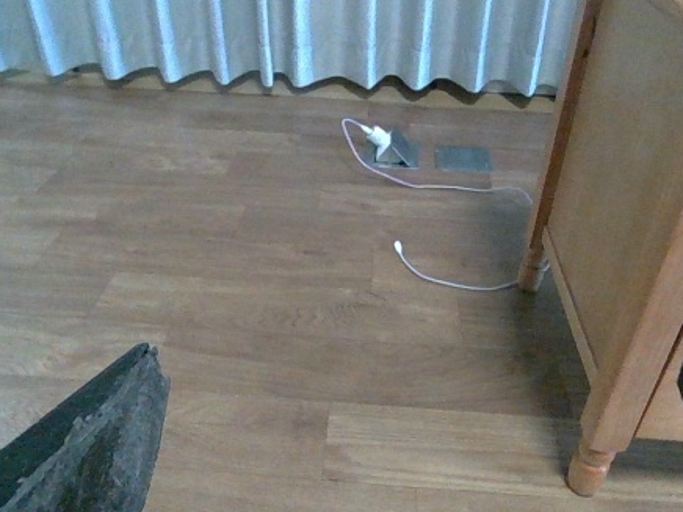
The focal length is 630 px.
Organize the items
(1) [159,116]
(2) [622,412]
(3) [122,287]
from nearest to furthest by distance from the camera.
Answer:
(2) [622,412] → (3) [122,287] → (1) [159,116]

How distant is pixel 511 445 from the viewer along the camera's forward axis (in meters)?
0.752

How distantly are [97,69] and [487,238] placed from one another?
3.901 ft

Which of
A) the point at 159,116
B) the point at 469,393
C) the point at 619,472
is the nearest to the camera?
the point at 619,472

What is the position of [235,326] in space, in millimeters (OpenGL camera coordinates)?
(-154, -103, -920)

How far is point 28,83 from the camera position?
5.350ft

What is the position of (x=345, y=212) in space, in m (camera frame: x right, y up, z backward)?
(0.008, 0.083, -1.177)

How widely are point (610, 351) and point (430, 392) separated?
0.948 feet

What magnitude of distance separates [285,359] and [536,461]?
13.76 inches

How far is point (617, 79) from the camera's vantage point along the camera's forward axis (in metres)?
0.622

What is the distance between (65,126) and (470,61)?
99.7 cm

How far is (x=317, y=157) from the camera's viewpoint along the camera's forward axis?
1.355 m

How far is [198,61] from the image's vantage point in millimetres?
1622

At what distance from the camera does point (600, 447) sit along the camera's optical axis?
629 mm

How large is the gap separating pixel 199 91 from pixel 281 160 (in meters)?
0.440

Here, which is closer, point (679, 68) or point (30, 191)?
point (679, 68)

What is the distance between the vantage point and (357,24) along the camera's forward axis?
5.085 ft

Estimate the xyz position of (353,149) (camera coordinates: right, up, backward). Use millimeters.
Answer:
(27, 238, -1396)

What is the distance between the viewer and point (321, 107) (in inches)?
62.28

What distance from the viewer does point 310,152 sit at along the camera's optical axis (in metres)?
1.374

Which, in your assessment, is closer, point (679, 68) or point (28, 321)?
point (679, 68)

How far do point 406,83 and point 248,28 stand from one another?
43.4cm

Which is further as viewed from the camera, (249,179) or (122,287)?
(249,179)
